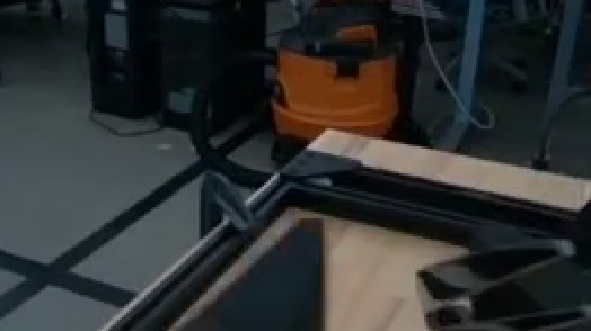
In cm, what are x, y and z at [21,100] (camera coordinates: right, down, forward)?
(-118.7, -28.8, 325.4)

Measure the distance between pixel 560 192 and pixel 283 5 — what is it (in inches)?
125.74

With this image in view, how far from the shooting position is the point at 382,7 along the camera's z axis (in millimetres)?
2786

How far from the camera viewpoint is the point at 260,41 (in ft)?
10.214

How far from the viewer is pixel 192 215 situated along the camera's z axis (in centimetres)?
237.4

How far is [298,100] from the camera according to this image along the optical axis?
105.28 inches

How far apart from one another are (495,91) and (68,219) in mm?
1998

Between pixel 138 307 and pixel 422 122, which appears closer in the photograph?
pixel 138 307

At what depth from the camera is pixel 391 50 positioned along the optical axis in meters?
2.665

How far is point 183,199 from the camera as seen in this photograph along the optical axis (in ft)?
8.098

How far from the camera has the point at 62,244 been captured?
7.218 ft

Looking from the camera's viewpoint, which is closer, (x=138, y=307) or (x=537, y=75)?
(x=138, y=307)

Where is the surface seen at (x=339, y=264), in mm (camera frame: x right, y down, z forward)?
(35, 78, 580)

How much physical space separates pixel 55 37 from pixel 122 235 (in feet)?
7.407

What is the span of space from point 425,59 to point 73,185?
161.4cm

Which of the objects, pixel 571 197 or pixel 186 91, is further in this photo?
pixel 186 91

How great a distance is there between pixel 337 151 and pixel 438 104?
8.051ft

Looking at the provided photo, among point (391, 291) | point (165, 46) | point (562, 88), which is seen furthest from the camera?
point (165, 46)

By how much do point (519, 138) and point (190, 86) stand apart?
4.376ft

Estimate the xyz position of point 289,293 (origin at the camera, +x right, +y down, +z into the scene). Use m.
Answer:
(0.000, 0.014, 0.080)

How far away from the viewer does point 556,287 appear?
0.270 ft

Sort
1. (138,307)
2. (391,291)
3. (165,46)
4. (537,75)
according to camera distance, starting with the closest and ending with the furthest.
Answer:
(138,307)
(391,291)
(165,46)
(537,75)

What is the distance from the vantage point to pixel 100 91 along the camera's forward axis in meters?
3.159
